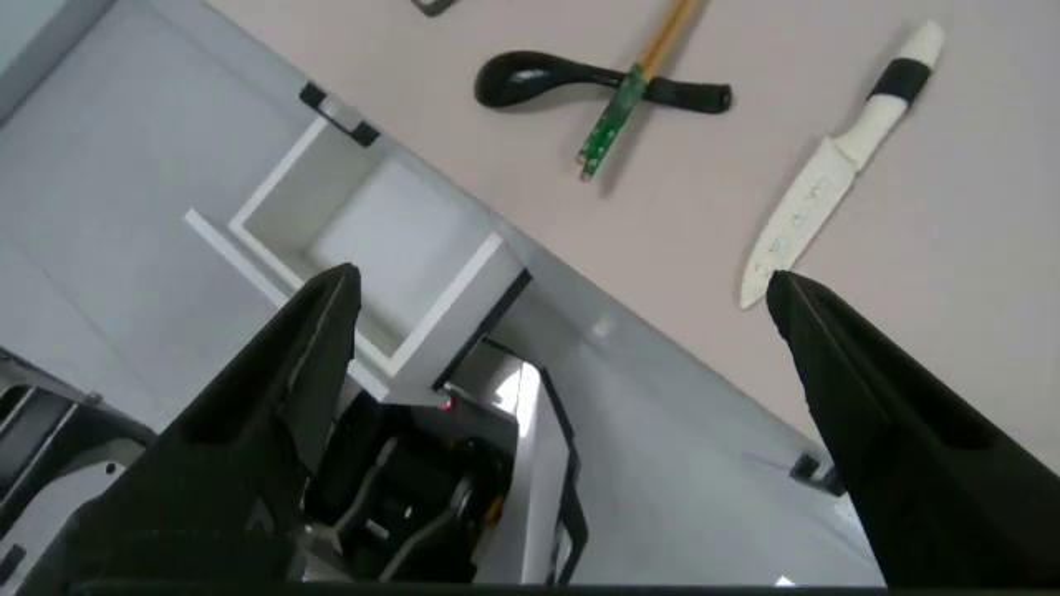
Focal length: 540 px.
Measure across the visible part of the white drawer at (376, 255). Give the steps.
Actual size ≈ 34.4 cm
Edge pixels: (279, 164), (467, 340)
Apparent size = √((467 − 279)² + (340 − 164)²) = 258 px
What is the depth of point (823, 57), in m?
0.326
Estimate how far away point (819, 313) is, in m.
0.104
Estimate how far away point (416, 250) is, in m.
0.801
